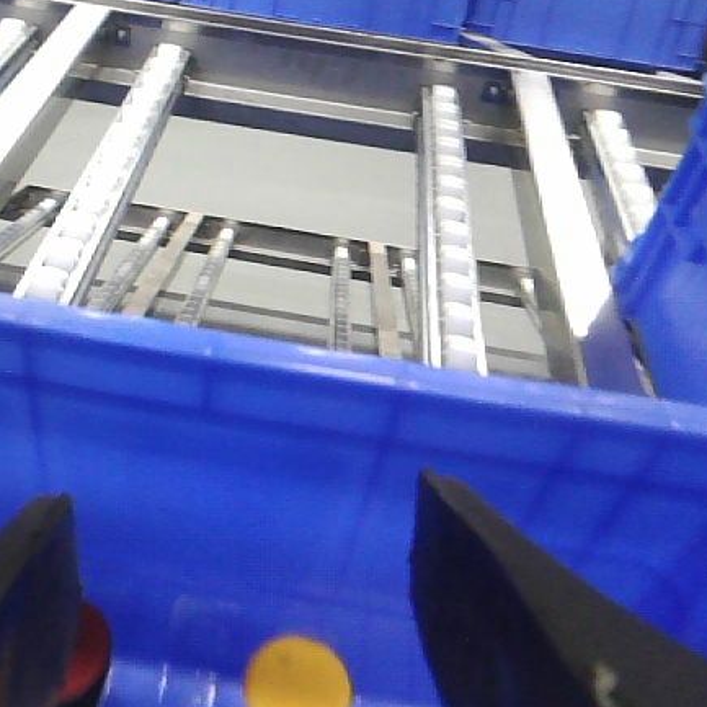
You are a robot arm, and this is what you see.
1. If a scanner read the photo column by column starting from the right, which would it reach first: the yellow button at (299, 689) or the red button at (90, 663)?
the yellow button
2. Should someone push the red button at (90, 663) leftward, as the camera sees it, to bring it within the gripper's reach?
no
